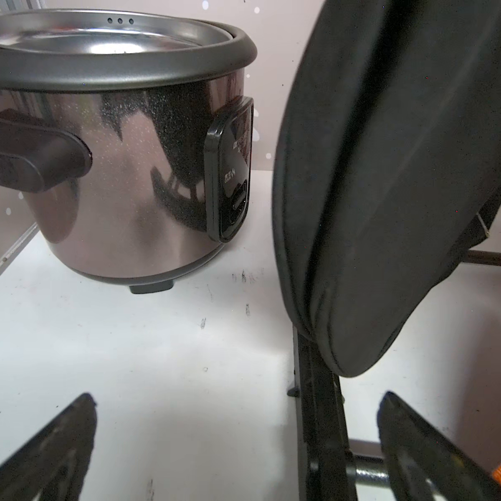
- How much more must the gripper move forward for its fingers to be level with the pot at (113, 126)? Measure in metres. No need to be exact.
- 0.10 metres.
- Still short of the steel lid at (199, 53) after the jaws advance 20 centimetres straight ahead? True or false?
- False.
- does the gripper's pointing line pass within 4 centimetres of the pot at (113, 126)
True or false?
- False.
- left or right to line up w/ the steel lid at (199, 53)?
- Left.
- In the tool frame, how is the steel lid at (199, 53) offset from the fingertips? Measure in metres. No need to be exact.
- 0.02 metres left, then 0.11 metres up, then 0.12 metres forward.
